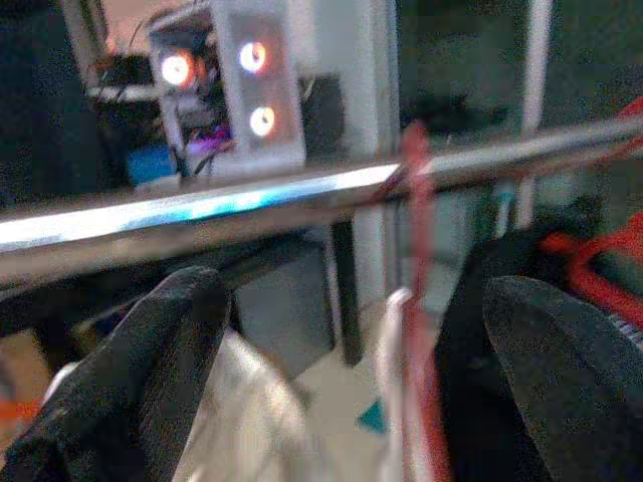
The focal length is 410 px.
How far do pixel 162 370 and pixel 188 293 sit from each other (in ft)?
0.063

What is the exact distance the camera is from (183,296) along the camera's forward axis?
80 millimetres

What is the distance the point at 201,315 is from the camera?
0.275 feet

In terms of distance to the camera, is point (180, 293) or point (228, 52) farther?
point (228, 52)

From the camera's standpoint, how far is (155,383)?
63 mm

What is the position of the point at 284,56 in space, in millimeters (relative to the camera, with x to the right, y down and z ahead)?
(-91, -439, 966)

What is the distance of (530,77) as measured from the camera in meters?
1.034

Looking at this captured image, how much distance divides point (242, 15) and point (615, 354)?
98.9cm

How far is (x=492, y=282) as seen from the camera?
0.102 metres

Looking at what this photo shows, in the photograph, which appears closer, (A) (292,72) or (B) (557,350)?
(B) (557,350)

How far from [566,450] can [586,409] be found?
0.041ft

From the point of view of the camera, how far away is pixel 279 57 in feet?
3.134

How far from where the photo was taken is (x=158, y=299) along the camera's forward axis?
0.079 m

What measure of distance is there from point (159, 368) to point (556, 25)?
124.0 centimetres

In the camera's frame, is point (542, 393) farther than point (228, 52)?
No

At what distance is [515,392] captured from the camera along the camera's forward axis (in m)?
0.091

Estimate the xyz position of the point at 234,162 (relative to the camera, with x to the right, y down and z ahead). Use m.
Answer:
(-0.202, -0.180, 0.930)
